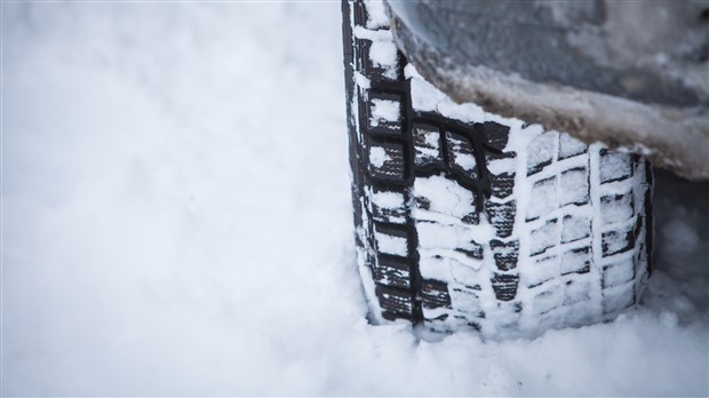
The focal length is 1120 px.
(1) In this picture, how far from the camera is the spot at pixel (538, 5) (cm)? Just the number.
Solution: 54.5
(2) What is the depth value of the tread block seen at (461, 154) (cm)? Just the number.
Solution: 72.7
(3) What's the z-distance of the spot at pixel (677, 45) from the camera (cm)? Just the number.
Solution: 53.4
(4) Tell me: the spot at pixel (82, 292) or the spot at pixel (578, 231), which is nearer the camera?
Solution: spot at pixel (578, 231)
